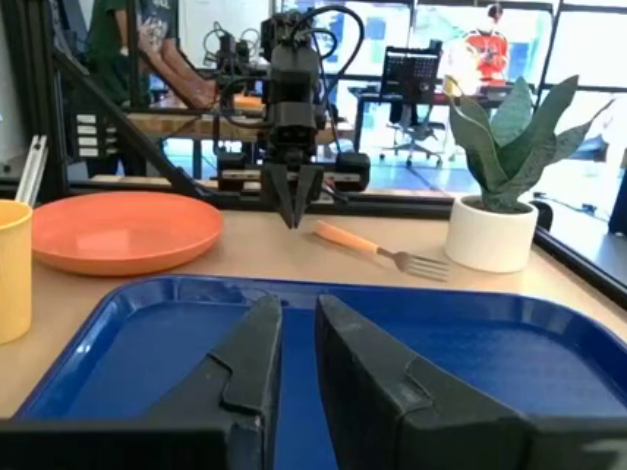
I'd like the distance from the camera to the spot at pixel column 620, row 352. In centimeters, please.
41.4
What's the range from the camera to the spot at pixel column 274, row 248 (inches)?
24.1
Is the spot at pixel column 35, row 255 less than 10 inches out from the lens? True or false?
False.
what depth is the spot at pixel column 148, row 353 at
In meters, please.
0.379
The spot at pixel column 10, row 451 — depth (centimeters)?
3.2
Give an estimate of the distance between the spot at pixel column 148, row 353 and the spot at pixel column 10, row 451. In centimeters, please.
37.4
